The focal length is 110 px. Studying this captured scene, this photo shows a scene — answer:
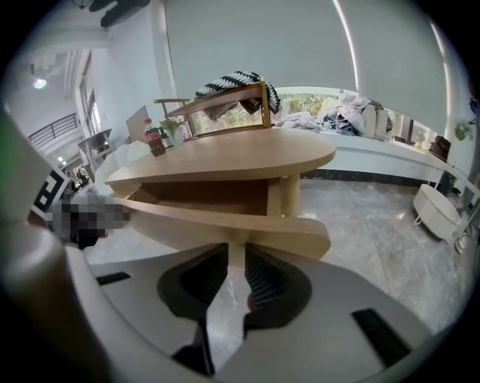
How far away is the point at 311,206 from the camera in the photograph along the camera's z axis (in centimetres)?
64.4

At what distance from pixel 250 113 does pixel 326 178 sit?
33.07 inches

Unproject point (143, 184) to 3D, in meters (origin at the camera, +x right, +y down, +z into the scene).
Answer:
(-0.265, -0.017, 0.265)

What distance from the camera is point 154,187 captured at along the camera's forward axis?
11.55 inches

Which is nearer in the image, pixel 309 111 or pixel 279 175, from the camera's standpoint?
pixel 279 175

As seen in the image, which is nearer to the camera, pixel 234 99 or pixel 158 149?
pixel 158 149

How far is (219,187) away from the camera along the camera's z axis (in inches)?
11.72

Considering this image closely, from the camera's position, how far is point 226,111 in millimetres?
810

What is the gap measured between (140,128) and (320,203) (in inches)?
83.33

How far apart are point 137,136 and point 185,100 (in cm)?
105.9

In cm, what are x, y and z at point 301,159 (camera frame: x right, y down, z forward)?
(8.6, -4.3, 13.9)

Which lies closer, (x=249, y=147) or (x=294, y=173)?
(x=294, y=173)

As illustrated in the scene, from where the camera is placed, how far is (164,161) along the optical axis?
0.29m

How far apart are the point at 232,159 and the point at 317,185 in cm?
90.2

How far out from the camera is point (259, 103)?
0.70m

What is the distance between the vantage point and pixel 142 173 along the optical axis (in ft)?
0.76

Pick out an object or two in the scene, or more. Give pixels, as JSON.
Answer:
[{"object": "long sill", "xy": [375, 146]}]

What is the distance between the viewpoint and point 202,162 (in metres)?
0.19
